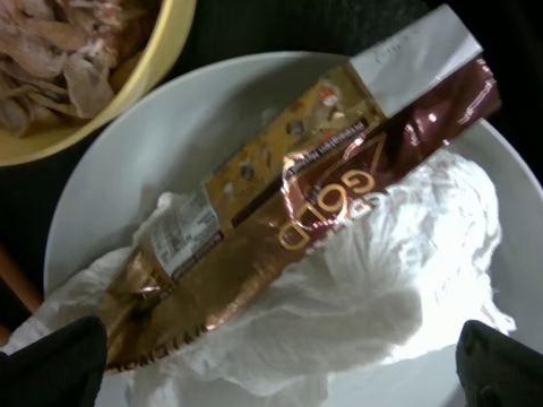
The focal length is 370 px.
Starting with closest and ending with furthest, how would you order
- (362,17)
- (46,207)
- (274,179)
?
(274,179) → (362,17) → (46,207)

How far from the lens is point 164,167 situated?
134mm

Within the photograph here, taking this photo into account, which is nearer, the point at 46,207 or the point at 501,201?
the point at 501,201

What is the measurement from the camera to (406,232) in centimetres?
10.4

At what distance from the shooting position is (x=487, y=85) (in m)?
0.082

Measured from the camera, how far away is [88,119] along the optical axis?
11.2 centimetres

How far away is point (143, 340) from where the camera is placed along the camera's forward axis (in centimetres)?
13.1

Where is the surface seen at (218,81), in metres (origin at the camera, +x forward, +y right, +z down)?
(0.114, -0.016, -0.038)

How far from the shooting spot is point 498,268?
125 mm

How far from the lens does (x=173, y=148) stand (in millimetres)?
129

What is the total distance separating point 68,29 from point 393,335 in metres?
0.130

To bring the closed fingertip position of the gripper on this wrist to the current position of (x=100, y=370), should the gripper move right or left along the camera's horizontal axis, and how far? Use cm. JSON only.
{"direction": "left", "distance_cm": 4.6}

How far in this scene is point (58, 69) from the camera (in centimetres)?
11.3

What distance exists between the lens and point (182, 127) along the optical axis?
0.409 feet

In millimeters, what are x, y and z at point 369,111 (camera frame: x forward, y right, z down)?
(89, 24, -22)

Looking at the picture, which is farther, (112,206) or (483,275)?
(112,206)

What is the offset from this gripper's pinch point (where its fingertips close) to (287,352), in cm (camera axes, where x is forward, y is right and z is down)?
(1.7, 0.3, 1.1)

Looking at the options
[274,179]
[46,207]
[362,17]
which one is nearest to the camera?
[274,179]

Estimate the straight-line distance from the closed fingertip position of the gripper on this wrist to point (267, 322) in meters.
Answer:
0.020

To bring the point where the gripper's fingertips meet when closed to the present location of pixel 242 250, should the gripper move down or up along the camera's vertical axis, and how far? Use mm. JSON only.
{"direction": "up", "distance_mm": 21}

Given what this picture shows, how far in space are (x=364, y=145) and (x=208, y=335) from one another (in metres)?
0.077

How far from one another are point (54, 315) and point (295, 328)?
0.298 ft

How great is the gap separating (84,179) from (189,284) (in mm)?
51

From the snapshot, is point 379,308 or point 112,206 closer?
point 379,308

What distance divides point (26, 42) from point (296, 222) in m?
0.101

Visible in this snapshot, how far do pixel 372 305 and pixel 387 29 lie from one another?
9.1 cm

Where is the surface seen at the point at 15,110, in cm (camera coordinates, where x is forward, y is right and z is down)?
(11.6, -8.0, -2.9)
